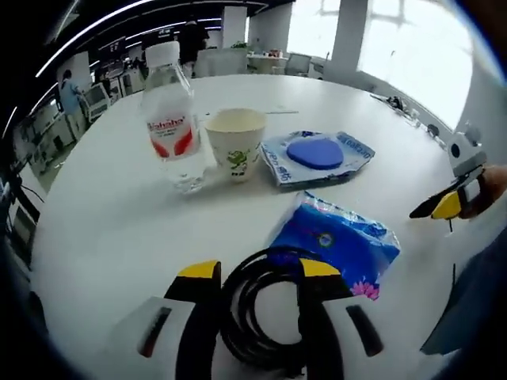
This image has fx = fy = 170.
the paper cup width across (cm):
5.8
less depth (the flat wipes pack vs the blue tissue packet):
blue tissue packet
